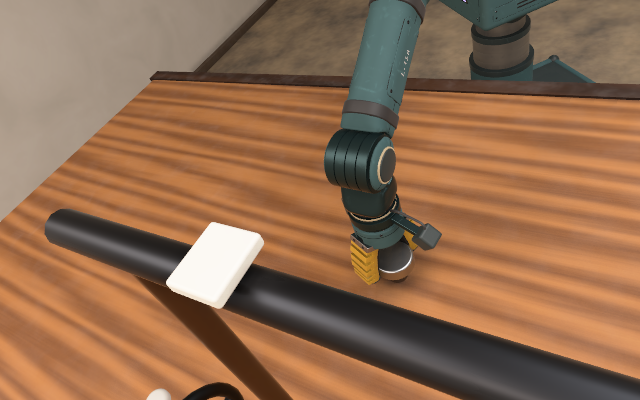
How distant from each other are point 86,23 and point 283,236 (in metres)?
2.370

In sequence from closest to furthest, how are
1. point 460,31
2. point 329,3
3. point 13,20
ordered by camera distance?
point 13,20 → point 460,31 → point 329,3

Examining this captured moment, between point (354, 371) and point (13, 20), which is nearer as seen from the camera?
point (354, 371)

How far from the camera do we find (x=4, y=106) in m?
2.276

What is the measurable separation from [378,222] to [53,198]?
926 millimetres

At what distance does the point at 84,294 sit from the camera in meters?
0.872

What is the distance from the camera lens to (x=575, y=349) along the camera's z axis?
1.822ft

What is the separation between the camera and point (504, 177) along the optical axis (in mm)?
768

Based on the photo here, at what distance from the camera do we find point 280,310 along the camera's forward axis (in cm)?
18.5

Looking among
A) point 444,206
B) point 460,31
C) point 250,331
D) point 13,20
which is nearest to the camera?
point 250,331

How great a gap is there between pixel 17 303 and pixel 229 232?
0.920 m

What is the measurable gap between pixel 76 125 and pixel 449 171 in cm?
243.3

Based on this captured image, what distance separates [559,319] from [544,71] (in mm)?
1090

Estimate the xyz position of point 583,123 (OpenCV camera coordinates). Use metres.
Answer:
(0.459, -0.133, 0.798)

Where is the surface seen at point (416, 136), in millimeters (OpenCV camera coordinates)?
(190, -125, 902)

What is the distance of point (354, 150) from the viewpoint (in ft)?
1.684

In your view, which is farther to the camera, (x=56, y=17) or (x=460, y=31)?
(x=460, y=31)

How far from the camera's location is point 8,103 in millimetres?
2289

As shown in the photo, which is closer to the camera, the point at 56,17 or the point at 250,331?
the point at 250,331

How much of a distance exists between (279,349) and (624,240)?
508 millimetres

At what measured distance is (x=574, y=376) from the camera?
0.136 m

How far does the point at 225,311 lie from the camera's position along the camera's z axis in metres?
0.748

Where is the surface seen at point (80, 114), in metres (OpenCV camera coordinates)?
(-1.363, -0.486, 2.608)
